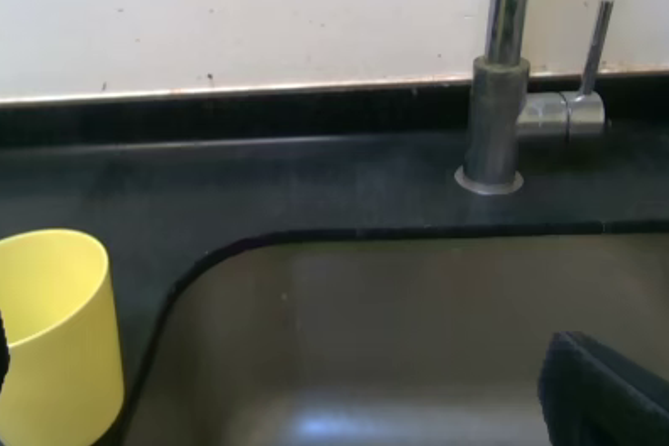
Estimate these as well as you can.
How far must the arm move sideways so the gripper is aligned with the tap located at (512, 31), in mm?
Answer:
Right: 153 millimetres
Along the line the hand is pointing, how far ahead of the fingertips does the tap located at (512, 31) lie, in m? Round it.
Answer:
0.29 metres
